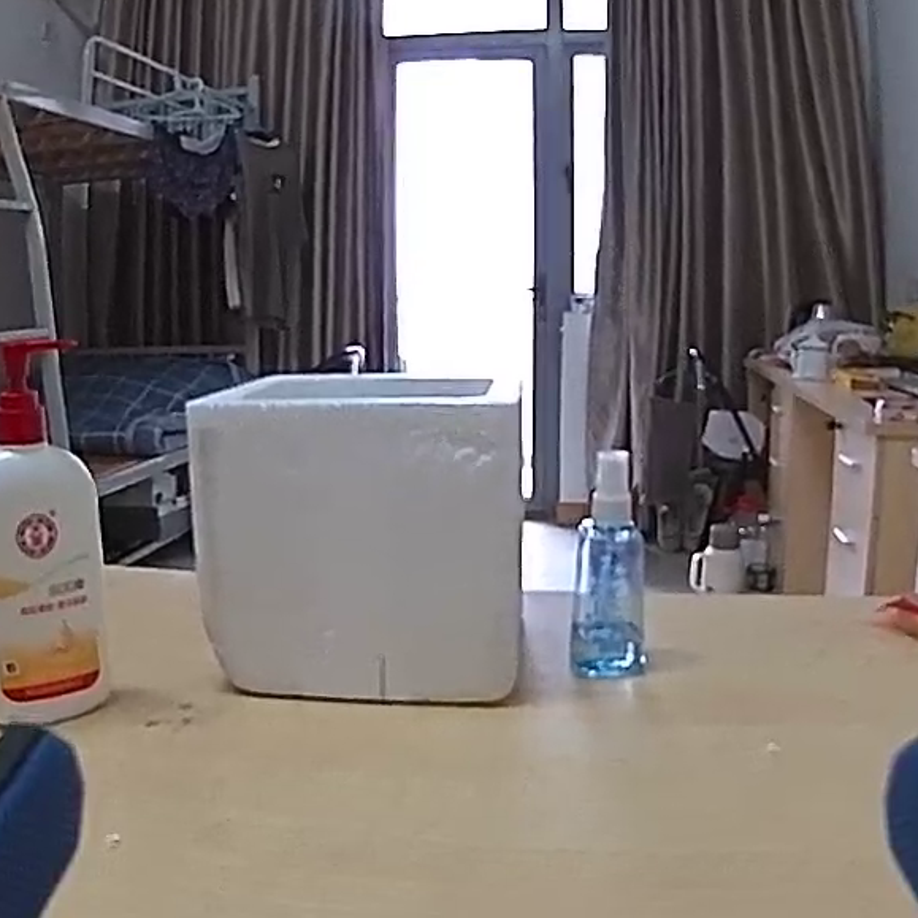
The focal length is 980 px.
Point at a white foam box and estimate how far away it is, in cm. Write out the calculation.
Location: (352, 509)
Opposite edges: (195, 539), (520, 539)
Apparent size = 520 − 195 = 325 px
Physical size ≈ 16.9 cm
Depth = focal length × physical size ÷ apparent size = 980 × 16.9 ÷ 325 = 51.0 cm
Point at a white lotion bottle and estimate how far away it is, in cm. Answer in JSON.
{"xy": [26, 509], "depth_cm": 43.9}
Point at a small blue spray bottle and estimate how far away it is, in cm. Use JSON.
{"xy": [608, 617], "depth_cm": 53.9}
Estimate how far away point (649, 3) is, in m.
3.525
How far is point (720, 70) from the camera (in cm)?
352.6
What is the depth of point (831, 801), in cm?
39.2
